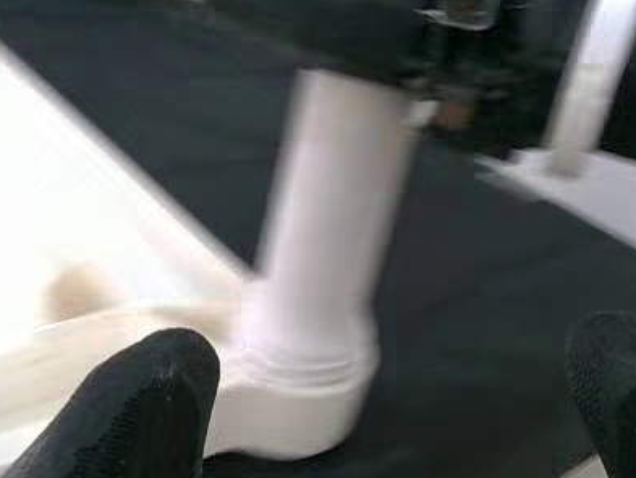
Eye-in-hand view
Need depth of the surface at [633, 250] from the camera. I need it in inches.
The surface at [633, 250] sits about 20.2 in away.
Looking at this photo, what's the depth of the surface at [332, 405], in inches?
The camera is 10.6 in from the surface at [332, 405].
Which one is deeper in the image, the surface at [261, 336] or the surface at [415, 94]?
The surface at [261, 336], I'd say.
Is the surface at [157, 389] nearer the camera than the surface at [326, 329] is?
yes
